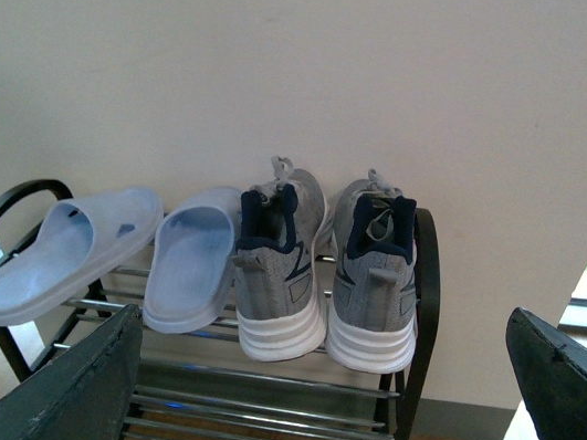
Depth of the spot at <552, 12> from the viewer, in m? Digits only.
0.454
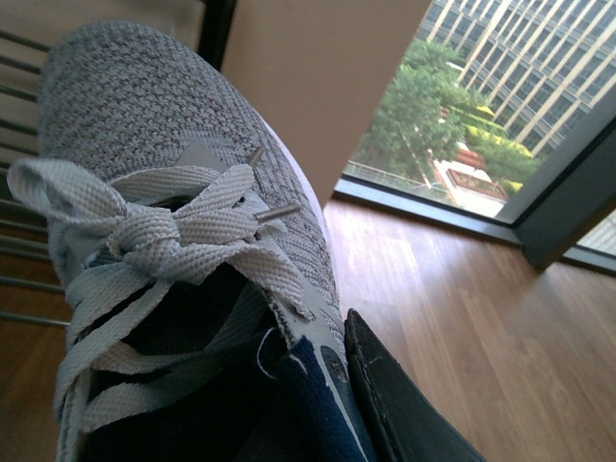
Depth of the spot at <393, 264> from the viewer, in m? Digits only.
1.009
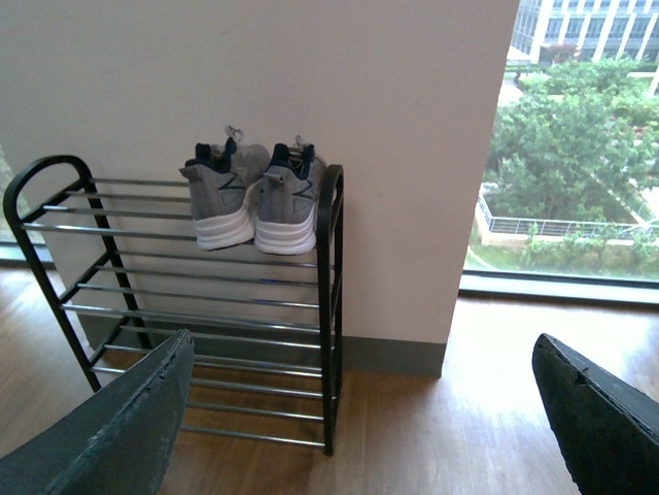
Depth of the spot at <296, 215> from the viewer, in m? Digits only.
0.502
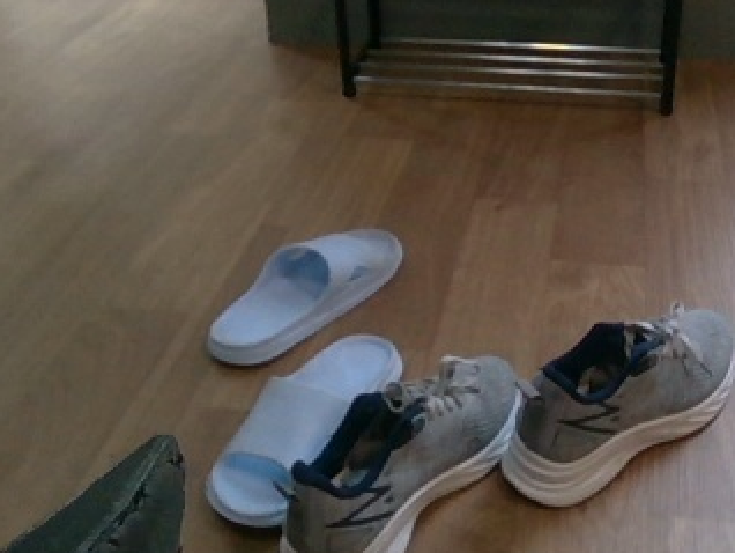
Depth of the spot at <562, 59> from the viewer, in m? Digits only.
1.523
